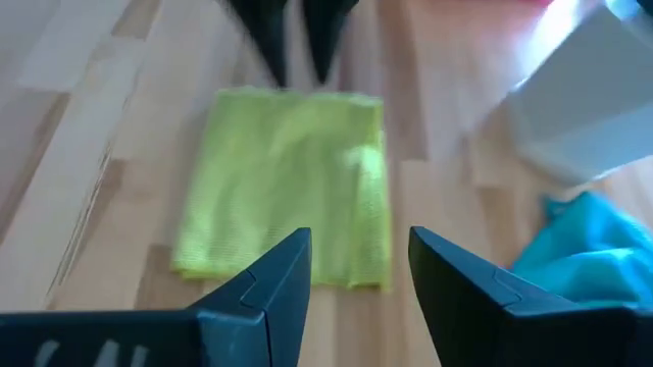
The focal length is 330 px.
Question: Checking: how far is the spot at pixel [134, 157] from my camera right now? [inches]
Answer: 9.9 inches

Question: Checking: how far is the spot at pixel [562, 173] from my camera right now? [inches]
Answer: 12.3 inches

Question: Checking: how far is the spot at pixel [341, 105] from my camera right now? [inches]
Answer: 12.3 inches

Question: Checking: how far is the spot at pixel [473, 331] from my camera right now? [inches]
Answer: 2.6 inches

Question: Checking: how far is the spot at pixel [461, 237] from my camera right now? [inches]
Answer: 10.9 inches

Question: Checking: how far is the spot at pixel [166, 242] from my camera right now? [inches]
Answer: 9.1 inches

